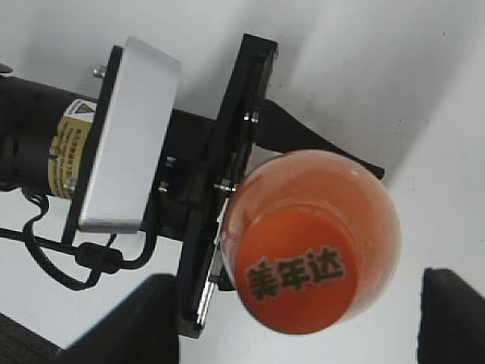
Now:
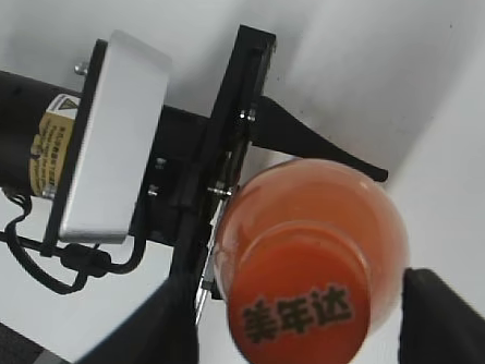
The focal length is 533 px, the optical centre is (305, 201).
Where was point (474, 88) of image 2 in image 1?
[467, 92]
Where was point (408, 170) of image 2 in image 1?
[405, 171]
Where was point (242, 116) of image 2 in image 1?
[246, 118]
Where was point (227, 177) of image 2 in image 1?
[232, 174]
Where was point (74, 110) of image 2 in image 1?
[90, 114]
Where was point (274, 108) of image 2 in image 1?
[276, 110]
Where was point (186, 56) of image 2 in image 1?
[193, 65]
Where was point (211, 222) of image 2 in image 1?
[218, 219]
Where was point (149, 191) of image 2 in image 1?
[160, 187]
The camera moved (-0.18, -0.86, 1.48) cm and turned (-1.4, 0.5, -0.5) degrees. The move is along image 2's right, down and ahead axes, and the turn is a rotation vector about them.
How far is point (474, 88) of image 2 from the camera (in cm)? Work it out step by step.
Match in image 1: (467, 92)
Lens distortion: small
Corrected for the turn = (467, 92) rotated by (1.4, -0.5, 0.5) degrees = (464, 80)
Parallax in x = 464 - 474 = -10 px
Pixels from centre = 464 - 305 = 159 px
Depth = (focal length * move right - pixels from centre * move ahead) / parallax = (533 * (-0.18) - 159 * 1.48) / (-10) = (-95.94 - 235.32) / (-10) = -331.26 / (-10) = 33.1 cm
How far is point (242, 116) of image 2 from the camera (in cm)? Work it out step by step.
Match in image 1: (246, 118)
Lens distortion: small
Corrected for the turn = (246, 118) rotated by (1.4, -0.5, 0.5) degrees = (242, 104)
Parallax in y = 104 - 116 = -12 px
Pixels from centre = 104 - 201 = -97 px
Depth = (focal length * move down - pixels from centre * move ahead) / parallax = (533 * (-0.86) - (-97) * 1.48) / (-12) = (-458.38 - (-143.56)) / (-12) = -314.82 / (-12) = 26.2 cm
